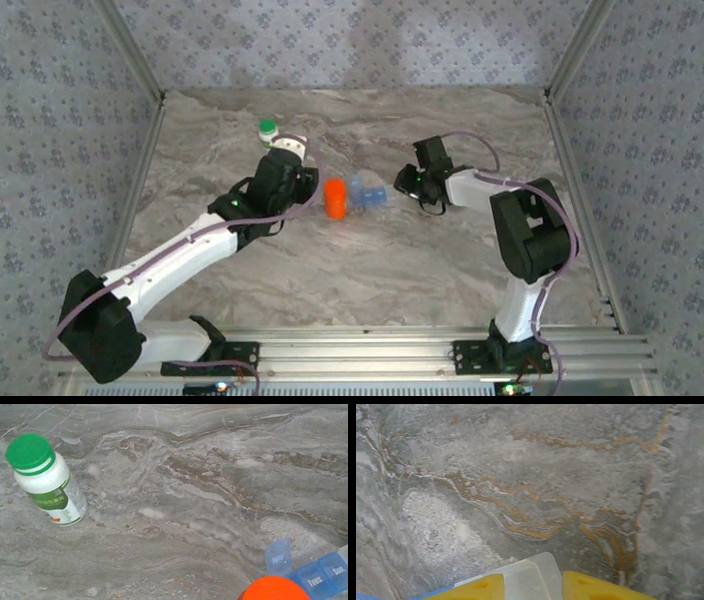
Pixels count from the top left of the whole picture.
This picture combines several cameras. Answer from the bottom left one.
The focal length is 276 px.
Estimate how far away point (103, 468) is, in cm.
38.4
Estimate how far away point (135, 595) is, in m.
0.294
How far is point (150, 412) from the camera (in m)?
0.444
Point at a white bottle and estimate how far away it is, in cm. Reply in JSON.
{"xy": [44, 480], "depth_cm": 26.4}
